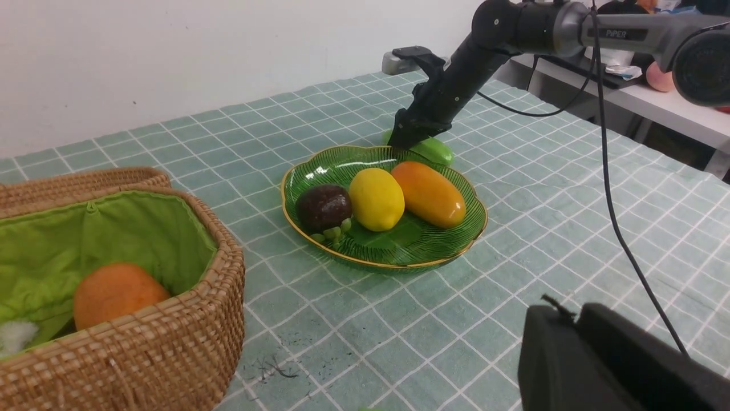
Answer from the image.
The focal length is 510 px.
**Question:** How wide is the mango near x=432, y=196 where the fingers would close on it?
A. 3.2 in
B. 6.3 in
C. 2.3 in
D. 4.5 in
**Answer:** C

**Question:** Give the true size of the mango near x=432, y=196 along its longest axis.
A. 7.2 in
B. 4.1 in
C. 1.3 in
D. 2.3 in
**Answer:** B

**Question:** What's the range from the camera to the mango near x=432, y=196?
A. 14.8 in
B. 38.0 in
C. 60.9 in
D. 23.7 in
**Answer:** D

